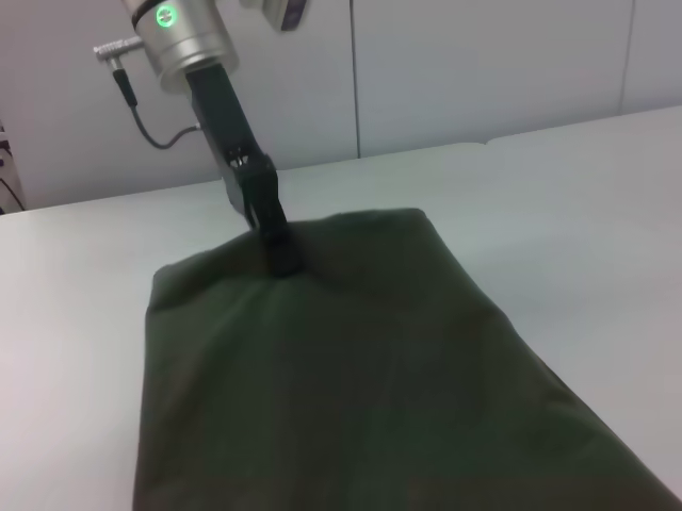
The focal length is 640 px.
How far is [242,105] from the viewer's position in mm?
766

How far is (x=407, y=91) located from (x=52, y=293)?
486 mm

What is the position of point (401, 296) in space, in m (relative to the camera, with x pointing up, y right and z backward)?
(-0.027, 0.038, -0.449)

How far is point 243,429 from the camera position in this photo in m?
0.352

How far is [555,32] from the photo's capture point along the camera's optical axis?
833mm

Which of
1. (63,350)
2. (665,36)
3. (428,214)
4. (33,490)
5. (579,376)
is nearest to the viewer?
(33,490)

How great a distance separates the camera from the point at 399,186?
706mm

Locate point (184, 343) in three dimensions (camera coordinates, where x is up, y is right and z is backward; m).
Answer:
(-0.056, -0.106, -0.422)

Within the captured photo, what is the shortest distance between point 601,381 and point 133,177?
0.577 meters

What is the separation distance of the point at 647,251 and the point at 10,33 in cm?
64.6

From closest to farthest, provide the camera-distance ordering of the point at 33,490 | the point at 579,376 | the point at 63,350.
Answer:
the point at 33,490 → the point at 579,376 → the point at 63,350

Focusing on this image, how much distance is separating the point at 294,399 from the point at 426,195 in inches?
14.21

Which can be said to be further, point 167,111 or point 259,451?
point 167,111

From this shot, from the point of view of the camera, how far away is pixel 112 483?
33.7 cm

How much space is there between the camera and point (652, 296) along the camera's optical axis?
18.22 inches

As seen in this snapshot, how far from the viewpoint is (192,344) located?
0.418 m

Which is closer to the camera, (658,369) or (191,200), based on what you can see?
(658,369)

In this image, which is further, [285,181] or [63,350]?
[285,181]

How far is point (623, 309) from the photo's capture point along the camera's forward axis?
45.0 centimetres

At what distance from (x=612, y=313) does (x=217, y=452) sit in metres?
0.279

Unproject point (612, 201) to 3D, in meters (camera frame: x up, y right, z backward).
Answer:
(0.053, 0.254, -0.625)

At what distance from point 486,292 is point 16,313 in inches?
14.21

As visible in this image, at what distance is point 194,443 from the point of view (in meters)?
0.347
